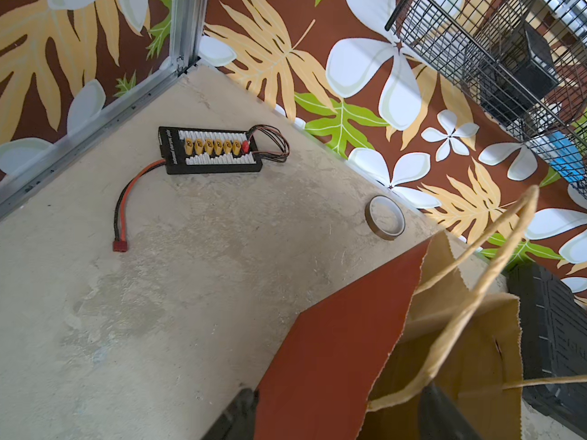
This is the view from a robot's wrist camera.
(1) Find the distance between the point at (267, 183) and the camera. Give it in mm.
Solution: 523mm, roughly.
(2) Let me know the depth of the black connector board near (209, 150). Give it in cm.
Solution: 49.0cm, roughly.
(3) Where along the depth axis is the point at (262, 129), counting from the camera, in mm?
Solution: It's roughly 555mm from the lens.
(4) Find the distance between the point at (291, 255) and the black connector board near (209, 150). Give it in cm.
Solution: Straight line: 19.2cm.
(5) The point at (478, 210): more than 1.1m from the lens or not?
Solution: no
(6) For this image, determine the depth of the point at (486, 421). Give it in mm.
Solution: Somewhere near 188mm.
